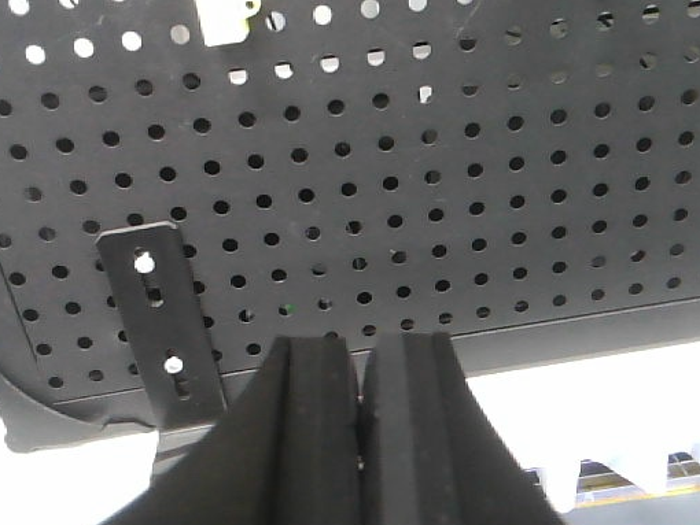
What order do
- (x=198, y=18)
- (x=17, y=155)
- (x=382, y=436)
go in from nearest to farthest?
(x=382, y=436), (x=198, y=18), (x=17, y=155)

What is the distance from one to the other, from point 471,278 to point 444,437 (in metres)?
0.190

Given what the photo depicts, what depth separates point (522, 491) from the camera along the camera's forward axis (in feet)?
0.242

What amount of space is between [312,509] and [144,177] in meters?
0.188

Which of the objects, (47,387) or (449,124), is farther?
(47,387)

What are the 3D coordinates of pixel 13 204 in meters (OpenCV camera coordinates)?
(-0.119, -0.021, 0.242)

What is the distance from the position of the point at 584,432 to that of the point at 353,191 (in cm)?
13.6

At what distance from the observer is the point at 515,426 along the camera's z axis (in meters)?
0.281

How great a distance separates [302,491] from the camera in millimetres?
77

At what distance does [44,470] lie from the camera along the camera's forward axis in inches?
11.34

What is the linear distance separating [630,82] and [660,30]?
1.9cm

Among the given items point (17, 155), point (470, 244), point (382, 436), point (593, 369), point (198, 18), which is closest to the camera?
point (382, 436)

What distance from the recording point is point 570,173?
250mm

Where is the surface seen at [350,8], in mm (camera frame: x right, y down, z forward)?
(0, -83, 216)

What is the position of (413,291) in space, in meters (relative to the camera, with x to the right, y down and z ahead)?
(0.025, 0.011, 0.271)

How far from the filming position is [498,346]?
28.7cm

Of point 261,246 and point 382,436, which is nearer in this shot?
point 382,436

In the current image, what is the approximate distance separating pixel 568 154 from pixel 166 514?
214mm

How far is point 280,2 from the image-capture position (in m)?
0.214

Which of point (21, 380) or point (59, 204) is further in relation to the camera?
point (21, 380)

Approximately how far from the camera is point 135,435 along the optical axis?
29.2cm

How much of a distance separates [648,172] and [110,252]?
20.2cm

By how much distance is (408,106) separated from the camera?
233 mm
